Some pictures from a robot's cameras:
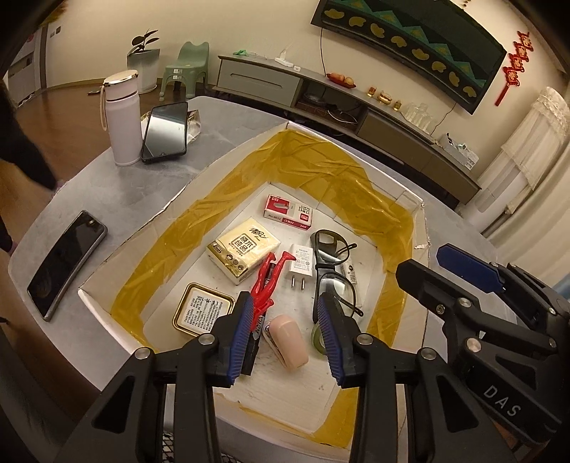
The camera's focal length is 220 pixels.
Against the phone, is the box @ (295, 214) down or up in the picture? down
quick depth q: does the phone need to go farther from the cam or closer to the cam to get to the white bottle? closer
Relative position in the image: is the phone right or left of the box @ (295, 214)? left
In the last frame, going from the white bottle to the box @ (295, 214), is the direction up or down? down
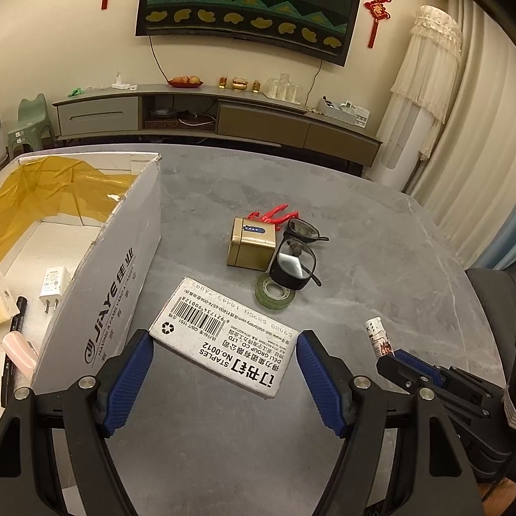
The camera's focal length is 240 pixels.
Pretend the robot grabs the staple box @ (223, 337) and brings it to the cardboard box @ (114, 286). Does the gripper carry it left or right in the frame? left
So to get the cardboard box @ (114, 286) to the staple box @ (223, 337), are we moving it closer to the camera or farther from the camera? closer
